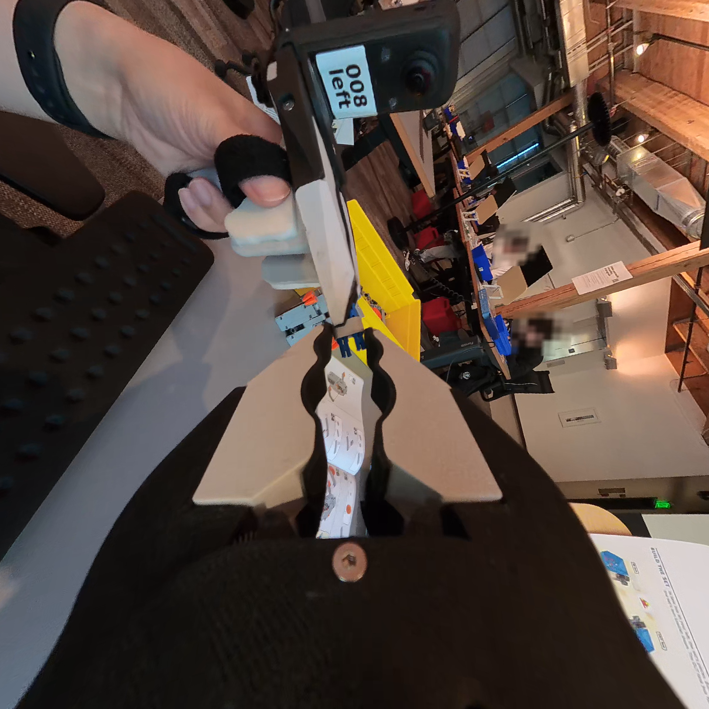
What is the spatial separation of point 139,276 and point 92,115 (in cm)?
13.6

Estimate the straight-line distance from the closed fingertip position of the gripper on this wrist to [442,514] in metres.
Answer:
0.10

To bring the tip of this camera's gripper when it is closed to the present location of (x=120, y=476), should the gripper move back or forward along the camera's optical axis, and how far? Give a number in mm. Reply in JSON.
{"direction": "forward", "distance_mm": 91}

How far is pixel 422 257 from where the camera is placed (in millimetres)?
3731

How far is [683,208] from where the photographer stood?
3.30 meters

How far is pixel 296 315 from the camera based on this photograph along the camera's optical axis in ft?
1.39

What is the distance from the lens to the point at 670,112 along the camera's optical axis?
152.78 inches

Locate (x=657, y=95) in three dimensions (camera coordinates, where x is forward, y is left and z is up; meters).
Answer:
(4.199, -4.277, 3.662)

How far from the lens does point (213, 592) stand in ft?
0.15

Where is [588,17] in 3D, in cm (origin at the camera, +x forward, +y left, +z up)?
(463.3, -364.9, 524.8)

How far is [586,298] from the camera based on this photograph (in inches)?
124.65

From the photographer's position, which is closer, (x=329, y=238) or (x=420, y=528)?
(x=420, y=528)

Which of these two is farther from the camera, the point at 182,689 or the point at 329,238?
the point at 329,238

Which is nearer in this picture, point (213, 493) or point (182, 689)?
point (182, 689)

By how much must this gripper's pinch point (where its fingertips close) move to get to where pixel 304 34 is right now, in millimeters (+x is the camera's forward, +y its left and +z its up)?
(19, 27, 172)

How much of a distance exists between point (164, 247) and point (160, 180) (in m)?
1.15

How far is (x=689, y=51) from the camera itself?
359.8cm

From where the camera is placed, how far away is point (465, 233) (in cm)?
307.4

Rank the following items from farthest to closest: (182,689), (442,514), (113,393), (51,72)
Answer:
1. (113,393)
2. (51,72)
3. (442,514)
4. (182,689)

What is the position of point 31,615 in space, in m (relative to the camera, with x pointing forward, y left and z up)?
(0.188, 0.204, -0.165)

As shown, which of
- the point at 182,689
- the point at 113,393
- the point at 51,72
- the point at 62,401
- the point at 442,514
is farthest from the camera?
the point at 113,393

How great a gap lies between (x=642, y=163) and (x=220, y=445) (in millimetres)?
6073

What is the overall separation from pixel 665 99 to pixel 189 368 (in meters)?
6.78

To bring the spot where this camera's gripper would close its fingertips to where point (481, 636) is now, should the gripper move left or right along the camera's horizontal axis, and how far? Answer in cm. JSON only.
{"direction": "right", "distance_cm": 2.0}

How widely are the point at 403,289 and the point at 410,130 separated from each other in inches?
49.20

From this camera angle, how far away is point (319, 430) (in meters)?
0.08
